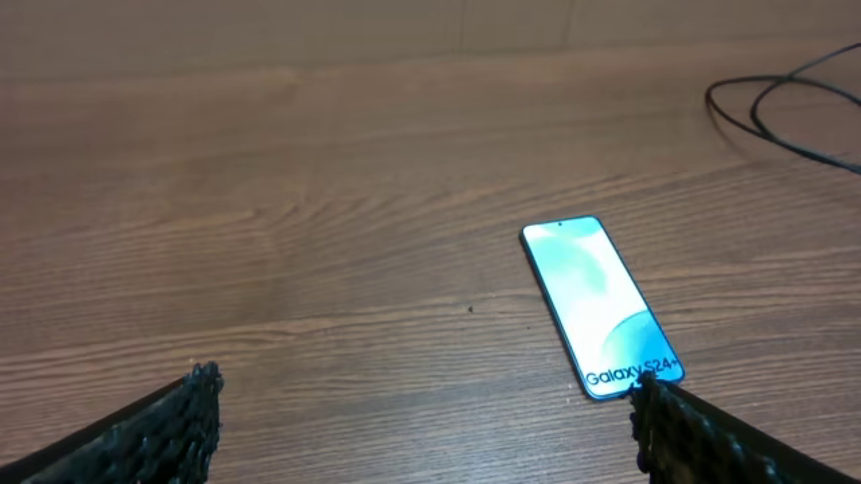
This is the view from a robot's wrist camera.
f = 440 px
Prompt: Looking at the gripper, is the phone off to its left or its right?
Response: Right.

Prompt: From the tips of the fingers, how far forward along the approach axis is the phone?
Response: 19.6 centimeters.

